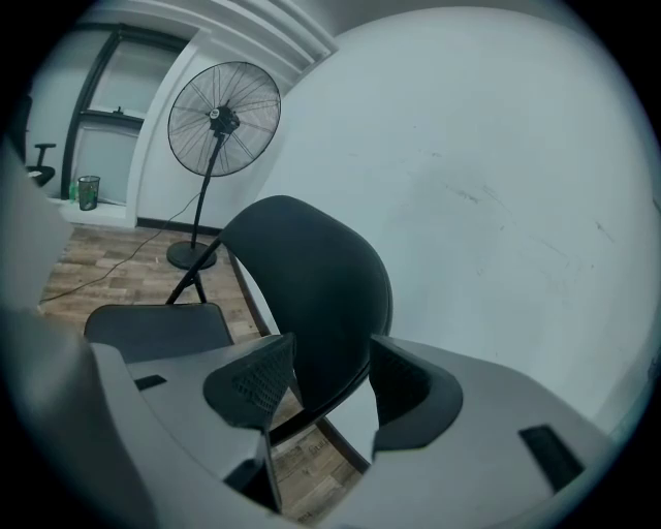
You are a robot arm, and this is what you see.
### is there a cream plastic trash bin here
no

### Depth of the curved backrest from the viewer? A rough figure will do.
0.17 metres

### Estimate depth: the point at x=467, y=221. A rough figure will do.
0.29 metres

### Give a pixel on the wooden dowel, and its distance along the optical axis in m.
This photo doesn't show any wooden dowel.

